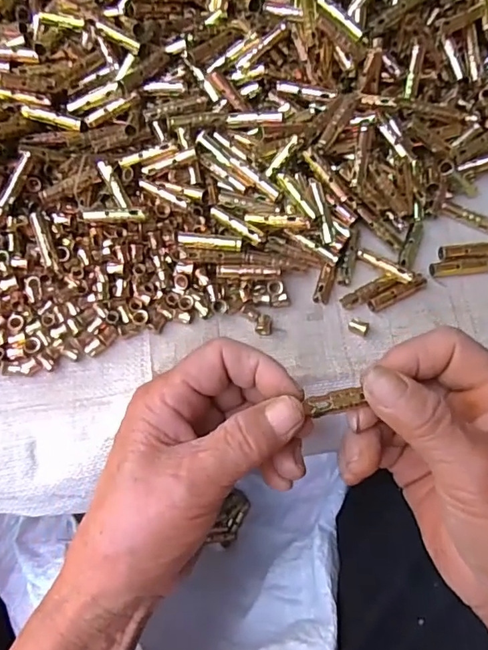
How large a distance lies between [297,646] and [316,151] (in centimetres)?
33.8

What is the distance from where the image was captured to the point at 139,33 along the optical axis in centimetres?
33.5

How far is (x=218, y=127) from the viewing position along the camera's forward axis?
1.128 ft

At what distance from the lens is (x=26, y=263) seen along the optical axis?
32.0cm

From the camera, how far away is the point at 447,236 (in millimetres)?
345

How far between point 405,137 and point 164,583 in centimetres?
29.1

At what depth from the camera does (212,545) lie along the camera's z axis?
59.8 centimetres

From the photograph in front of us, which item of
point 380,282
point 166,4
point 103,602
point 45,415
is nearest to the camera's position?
point 103,602

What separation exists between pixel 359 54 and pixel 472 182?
11.3 cm

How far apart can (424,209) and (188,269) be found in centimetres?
16.1

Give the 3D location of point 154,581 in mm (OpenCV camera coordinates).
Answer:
(-36, 104, 209)

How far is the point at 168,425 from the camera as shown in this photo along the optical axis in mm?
223

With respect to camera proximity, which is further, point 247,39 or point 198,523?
point 247,39

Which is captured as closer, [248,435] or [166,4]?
[248,435]

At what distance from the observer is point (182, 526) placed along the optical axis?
0.208 metres

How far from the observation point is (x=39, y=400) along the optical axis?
303mm

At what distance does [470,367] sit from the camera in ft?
0.748

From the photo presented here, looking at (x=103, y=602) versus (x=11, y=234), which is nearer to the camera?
(x=103, y=602)

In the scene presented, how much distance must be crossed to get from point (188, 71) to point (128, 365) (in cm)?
20.0

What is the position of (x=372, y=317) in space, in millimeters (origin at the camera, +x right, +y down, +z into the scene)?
(80, -5, 326)

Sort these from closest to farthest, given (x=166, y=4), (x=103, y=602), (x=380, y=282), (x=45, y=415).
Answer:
(x=103, y=602), (x=45, y=415), (x=380, y=282), (x=166, y=4)

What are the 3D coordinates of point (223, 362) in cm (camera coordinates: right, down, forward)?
(-0.9, 1.7, 23.2)

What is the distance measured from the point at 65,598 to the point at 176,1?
375 mm
